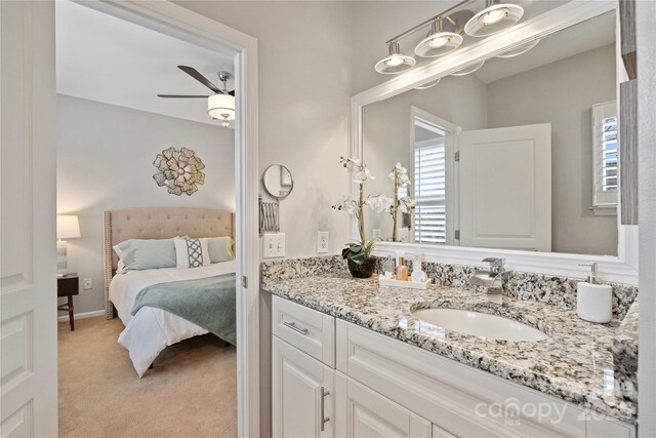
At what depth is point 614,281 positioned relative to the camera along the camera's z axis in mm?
944

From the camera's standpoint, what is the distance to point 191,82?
317 cm

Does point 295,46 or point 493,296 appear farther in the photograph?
point 295,46

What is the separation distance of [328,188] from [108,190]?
3.49m

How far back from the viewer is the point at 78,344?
2951 mm

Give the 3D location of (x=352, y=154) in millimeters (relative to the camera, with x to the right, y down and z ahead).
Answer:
(143, -383, 1806)

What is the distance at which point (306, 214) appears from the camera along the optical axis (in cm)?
164

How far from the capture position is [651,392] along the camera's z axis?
46 centimetres

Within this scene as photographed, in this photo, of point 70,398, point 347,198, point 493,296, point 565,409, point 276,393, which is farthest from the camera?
point 70,398

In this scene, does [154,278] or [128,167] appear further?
[128,167]

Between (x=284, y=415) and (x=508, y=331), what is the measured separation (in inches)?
38.7

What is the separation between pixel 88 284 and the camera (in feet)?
12.2

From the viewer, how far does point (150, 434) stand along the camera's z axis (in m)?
1.75

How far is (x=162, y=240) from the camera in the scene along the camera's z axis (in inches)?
154

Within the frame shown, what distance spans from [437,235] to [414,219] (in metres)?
0.16

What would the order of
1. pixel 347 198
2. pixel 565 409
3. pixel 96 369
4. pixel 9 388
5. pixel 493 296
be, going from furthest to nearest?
1. pixel 96 369
2. pixel 347 198
3. pixel 493 296
4. pixel 9 388
5. pixel 565 409

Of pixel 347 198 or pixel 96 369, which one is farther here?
pixel 96 369

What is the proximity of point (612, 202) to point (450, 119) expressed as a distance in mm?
690

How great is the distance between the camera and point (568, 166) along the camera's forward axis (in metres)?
1.07

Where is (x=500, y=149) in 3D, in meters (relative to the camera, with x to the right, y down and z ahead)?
(0.71, -0.29, 1.25)

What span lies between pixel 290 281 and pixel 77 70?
3146 mm

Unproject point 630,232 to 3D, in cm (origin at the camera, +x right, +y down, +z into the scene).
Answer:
(90, 4, 91)

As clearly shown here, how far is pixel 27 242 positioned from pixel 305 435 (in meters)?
1.15
